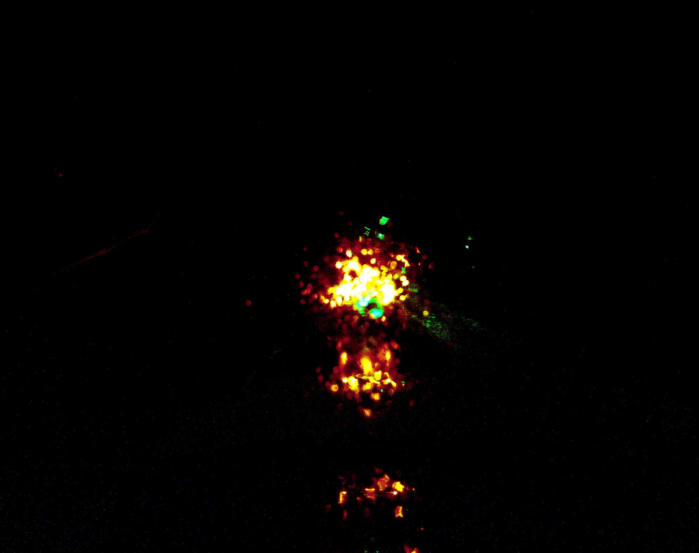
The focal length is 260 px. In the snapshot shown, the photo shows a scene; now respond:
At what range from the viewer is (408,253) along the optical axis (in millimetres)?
30690

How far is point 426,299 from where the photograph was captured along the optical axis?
1334 centimetres

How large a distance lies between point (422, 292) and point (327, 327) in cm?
919

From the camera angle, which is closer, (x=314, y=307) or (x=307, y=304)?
(x=314, y=307)

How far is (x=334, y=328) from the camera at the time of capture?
7573 mm

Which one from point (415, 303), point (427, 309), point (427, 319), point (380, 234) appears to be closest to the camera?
point (427, 319)

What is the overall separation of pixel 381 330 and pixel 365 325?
0.54 m

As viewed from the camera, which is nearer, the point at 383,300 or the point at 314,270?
the point at 383,300

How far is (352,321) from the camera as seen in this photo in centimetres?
810

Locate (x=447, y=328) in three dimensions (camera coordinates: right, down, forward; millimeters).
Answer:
(2431, 1369, 6800)

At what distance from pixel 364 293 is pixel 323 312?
3.02 metres

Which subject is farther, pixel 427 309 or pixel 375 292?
pixel 427 309

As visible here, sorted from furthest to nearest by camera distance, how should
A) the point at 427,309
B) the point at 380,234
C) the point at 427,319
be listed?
the point at 380,234 > the point at 427,309 > the point at 427,319

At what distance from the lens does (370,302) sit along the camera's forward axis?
806 centimetres

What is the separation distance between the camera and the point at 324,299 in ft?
55.0

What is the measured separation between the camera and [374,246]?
53.6m

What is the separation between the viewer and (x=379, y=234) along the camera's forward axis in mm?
53562

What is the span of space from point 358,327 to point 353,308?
1.90 feet

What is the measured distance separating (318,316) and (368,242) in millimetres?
45175

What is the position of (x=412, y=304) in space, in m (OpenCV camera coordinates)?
(2.63, 1.33, 11.83)

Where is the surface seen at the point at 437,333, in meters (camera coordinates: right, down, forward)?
(1.97, 1.38, 6.25)

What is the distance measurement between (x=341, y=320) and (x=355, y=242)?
153 ft

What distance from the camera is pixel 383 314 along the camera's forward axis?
8.28 meters
